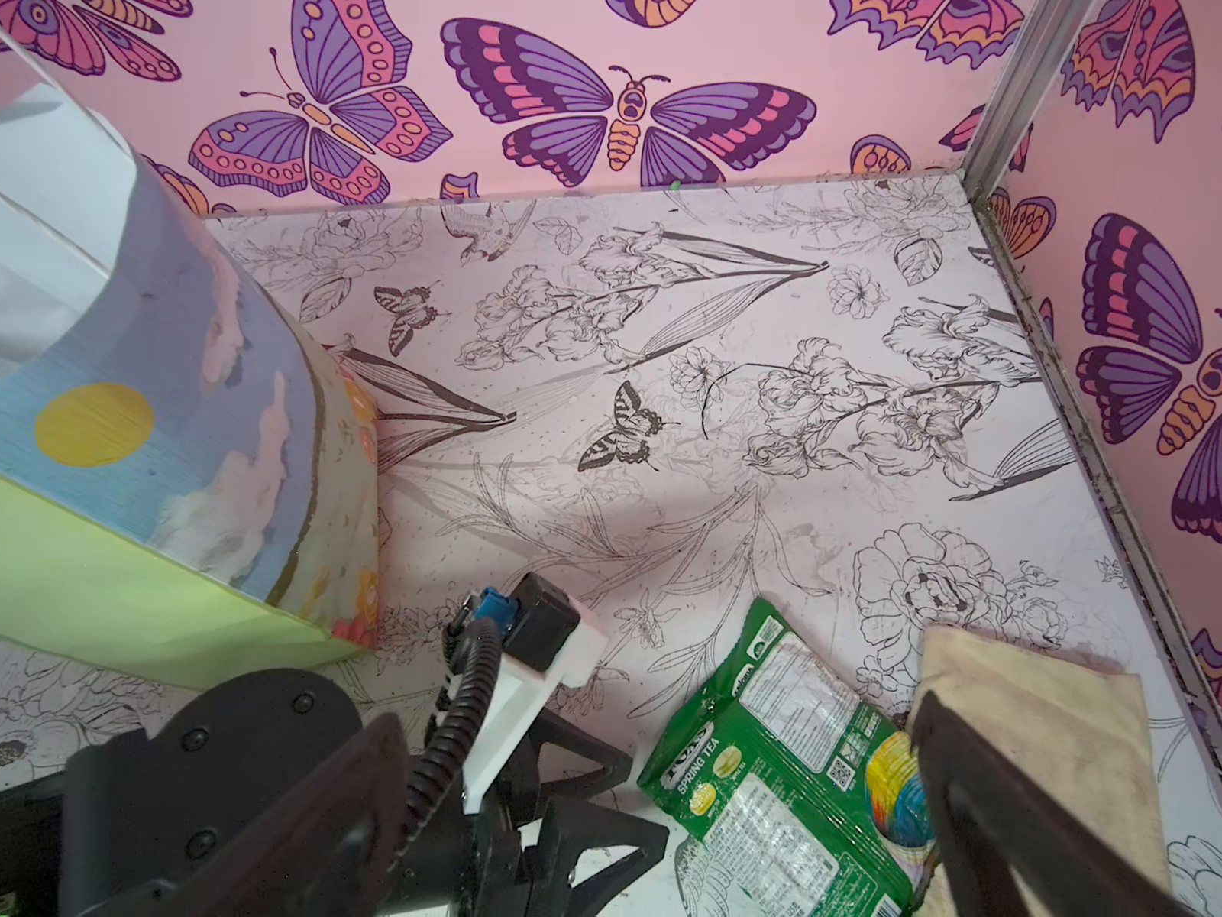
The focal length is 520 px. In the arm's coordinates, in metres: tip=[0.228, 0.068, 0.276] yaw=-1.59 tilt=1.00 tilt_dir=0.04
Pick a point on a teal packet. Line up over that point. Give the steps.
Teal packet: pixel (782, 769)
Going straight down, the gripper lands at: (697, 769)
Offset right in the picture: about 0.048 m
Offset up in the picture: about 0.000 m
Picture right, in the arm's axes = (cos(yaw), sin(yaw)) = (cos(-1.59), sin(-1.59)) = (-0.019, -1.000)
Picture up, in the arm's axes = (-sin(yaw), cos(yaw)) = (1.000, -0.019)
Move = offset right * picture right + offset up * picture up = 0.048 * (-0.019, -1.000) + 0.000 * (1.000, -0.019) = (-0.001, -0.048) m
Goal = tip + move = (0.228, 0.068) + (-0.001, -0.048) = (0.227, 0.020) m
Length of the move = sqrt((-0.001)^2 + (-0.048)^2) = 0.048 m
Lined up before moving (within 0.02 m)? 0.048 >= 0.02, so no
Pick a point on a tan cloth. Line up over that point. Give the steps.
Tan cloth: pixel (1057, 714)
Going straight down, the gripper lands at: (697, 769)
Offset right in the picture: about 0.220 m
Offset up in the picture: about 0.029 m
Picture right, in the arm's axes = (cos(yaw), sin(yaw)) = (cos(-1.59), sin(-1.59)) = (-0.019, -1.000)
Picture up, in the arm's axes = (-sin(yaw), cos(yaw)) = (1.000, -0.019)
Move = offset right * picture right + offset up * picture up = 0.220 * (-0.019, -1.000) + 0.029 * (1.000, -0.019) = (0.025, -0.221) m
Goal = tip + move = (0.228, 0.068) + (0.025, -0.221) = (0.253, -0.153) m
Length of the move = sqrt(0.025^2 + (-0.221)^2) = 0.222 m
Lined up before moving (within 0.02 m)? 0.222 >= 0.02, so no
